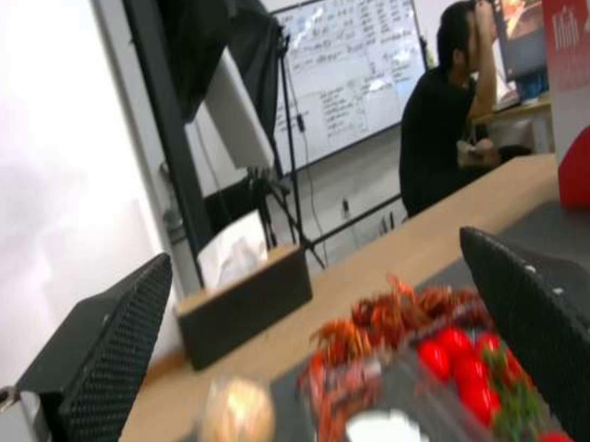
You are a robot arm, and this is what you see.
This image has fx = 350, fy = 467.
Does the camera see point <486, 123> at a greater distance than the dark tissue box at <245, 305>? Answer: Yep
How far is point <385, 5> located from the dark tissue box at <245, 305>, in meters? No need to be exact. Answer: 3.0 meters
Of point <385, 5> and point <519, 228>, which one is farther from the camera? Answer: Point <385, 5>
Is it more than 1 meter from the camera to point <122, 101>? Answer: Nope
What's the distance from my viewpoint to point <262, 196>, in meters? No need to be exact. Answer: 2.1 meters
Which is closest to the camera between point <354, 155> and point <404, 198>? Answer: Point <404, 198>
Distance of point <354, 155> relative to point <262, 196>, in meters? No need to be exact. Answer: 1.3 meters
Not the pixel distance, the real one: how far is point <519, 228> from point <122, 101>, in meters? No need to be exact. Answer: 0.7 meters
